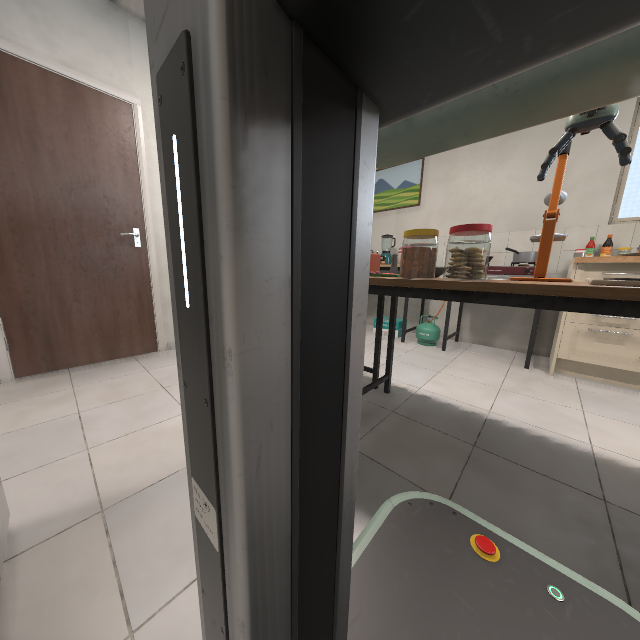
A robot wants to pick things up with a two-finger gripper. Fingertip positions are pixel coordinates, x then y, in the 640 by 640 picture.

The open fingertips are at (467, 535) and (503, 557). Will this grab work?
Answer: Yes

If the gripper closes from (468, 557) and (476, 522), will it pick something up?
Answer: No

